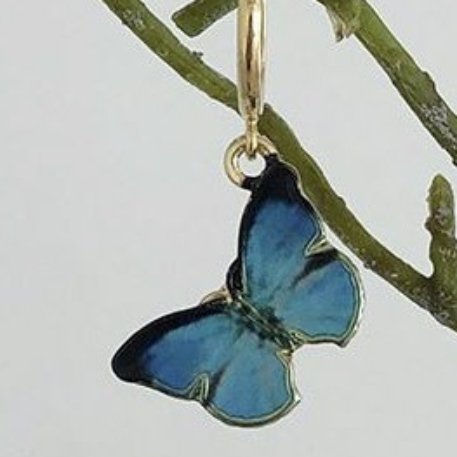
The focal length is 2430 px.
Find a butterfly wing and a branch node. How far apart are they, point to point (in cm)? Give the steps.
Butterfly wing: pixel (211, 364), depth ≈ 15.6 cm
Branch node: pixel (443, 247), depth ≈ 14.8 cm
Offset across the image ≈ 1.6 cm
Depth offset = 15.6 - 14.8 = 0.8 cm
Straight-line distance = √(offset across the image² + depth offset²) = √(1.6² + 0.8²) = 1.8 cm
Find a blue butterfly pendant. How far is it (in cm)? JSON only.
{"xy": [254, 311], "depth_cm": 15.6}
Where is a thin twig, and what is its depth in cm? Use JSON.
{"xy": [344, 13], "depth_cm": 14.9}
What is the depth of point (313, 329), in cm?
15.5
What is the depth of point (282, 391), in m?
0.16
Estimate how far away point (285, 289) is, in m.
0.15
